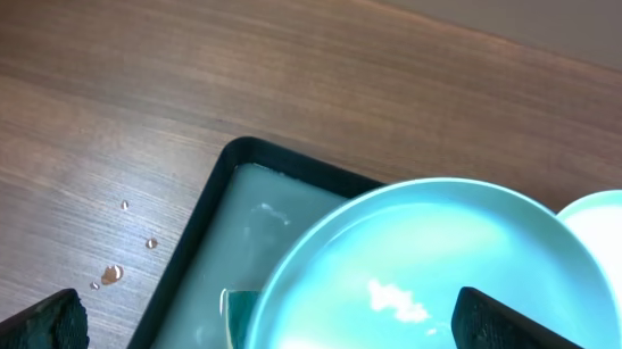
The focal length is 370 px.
<question>At what distance from the camera does the wet black tray at (204, 216) appear, in centimeters? Round it.</question>
<answer>33</answer>
<question>At what distance from the camera does the green-yellow sponge at (237, 327) appear, in centimeters? Round it.</question>
<answer>30</answer>
<question>how much do we shift the wrist sideways to center the fingers on the green-yellow sponge at (237, 327)
Report lengths in centimeters. Round it. Positive means left.</question>
<answer>3</answer>
<question>Please tell me if, in the camera image, the end effector must shift up or down to be aimed at the green-yellow sponge at (237, 327).</question>
<answer>down</answer>
